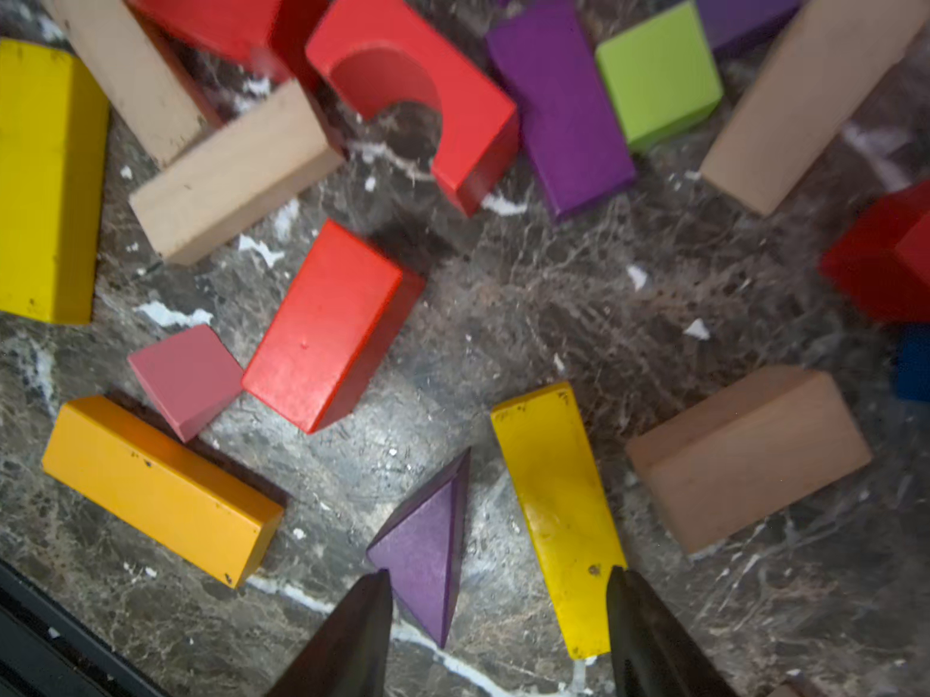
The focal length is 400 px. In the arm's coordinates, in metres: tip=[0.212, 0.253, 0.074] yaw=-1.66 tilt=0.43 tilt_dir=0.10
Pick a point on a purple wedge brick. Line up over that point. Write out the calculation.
Purple wedge brick: pixel (428, 545)
Going straight down, the gripper lands at: (508, 499)
Gap right in the picture: about -0.025 m
Gap up in the picture: about -0.005 m
Picture right, in the arm's axes = (cos(yaw), sin(yaw)) = (cos(-1.66), sin(-1.66)) = (-0.089, -0.996)
Picture up, in the arm's axes = (-sin(yaw), cos(yaw)) = (0.996, -0.089)
Move = gap right * picture right + gap up * picture up = -0.025 * (-0.089, -0.996) + (-0.005) * (0.996, -0.089) = (-0.003, 0.025) m
Goal = tip + move = (0.212, 0.253) + (-0.003, 0.025) = (0.209, 0.278) m
Distance to move = sqrt((-0.003)^2 + 0.025^2) = 0.025 m
Lined up before moving (within 0.02 m)? 0.025 >= 0.02, so no
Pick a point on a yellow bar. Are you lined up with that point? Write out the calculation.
Yellow bar: pixel (557, 508)
Going straight down, the gripper lands at: (508, 499)
Gap right in the picture: about 0.018 m
Gap up in the picture: about 0.003 m
Picture right, in the arm's axes = (cos(yaw), sin(yaw)) = (cos(-1.66), sin(-1.66)) = (-0.089, -0.996)
Picture up, in the arm's axes = (-sin(yaw), cos(yaw)) = (0.996, -0.089)
Move = gap right * picture right + gap up * picture up = 0.018 * (-0.089, -0.996) + 0.003 * (0.996, -0.089) = (0.001, -0.018) m
Goal = tip + move = (0.212, 0.253) + (0.001, -0.018) = (0.213, 0.235) m
Distance to move = sqrt(0.001^2 + (-0.018)^2) = 0.018 m
Lined up (within 0.02 m)? 0.018 < 0.02, so yes
